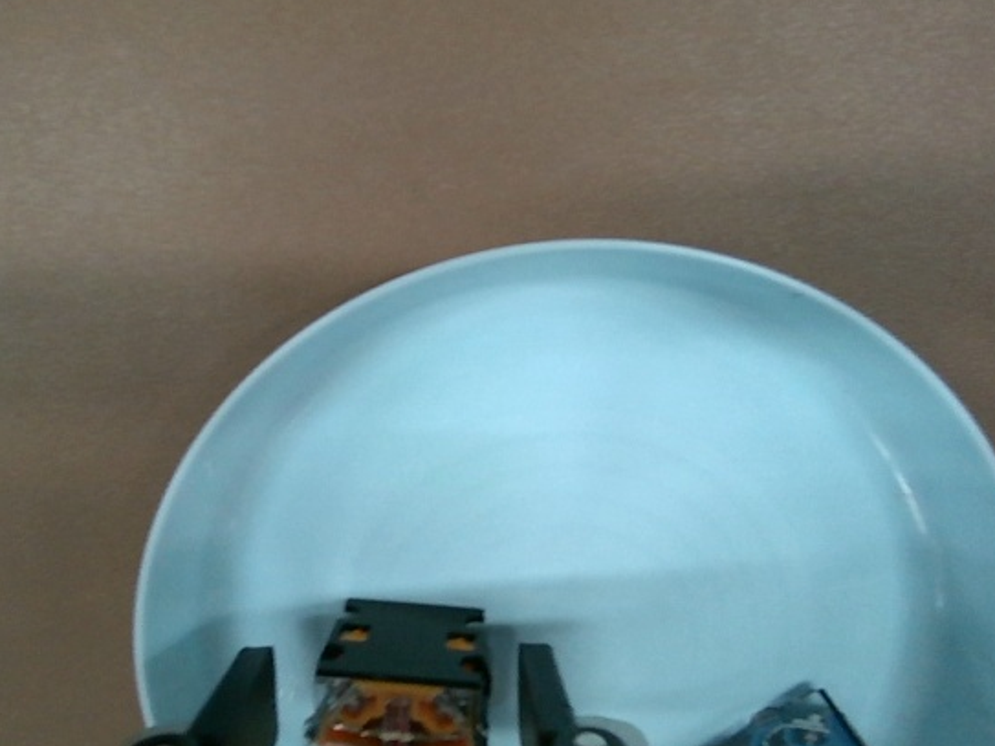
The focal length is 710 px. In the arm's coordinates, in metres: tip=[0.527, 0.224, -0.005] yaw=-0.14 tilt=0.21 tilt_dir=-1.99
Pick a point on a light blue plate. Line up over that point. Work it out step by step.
Light blue plate: pixel (649, 451)
Spot straight below the gripper: (397, 681)
Error right in the picture ≈ 0.055 m
Error up in the picture ≈ 0.054 m
Picture right, in the arm's axes = (cos(yaw), sin(yaw)) = (cos(-0.14), sin(-0.14)) = (0.990, -0.140)
Picture up, in the arm's axes = (-sin(yaw), cos(yaw)) = (0.140, 0.990)
Move = error right × picture right + error up × picture up = 0.055 × (0.990, -0.140) + 0.054 × (0.140, 0.990) = (0.062, 0.046) m
Goal = tip + move = (0.527, 0.224) + (0.062, 0.046) = (0.589, 0.270) m
Distance to move = √(0.062² + 0.046²) = 0.077 m
Lined up before moving (within 0.02 m)? 0.077 ≥ 0.02, so no
